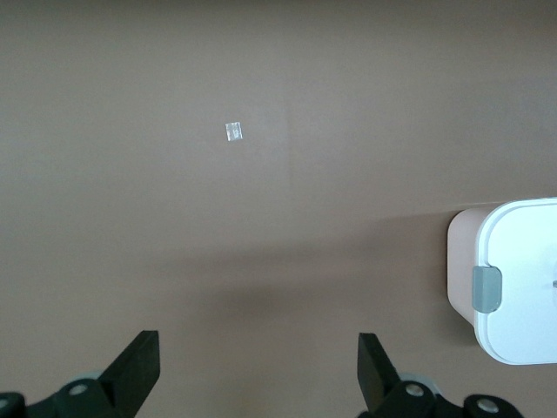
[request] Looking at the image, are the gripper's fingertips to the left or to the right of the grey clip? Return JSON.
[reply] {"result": "left"}
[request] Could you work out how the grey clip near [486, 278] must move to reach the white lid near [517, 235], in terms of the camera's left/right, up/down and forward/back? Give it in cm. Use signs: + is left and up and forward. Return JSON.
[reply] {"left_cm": -4.3, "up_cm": 5.8, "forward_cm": -0.1}
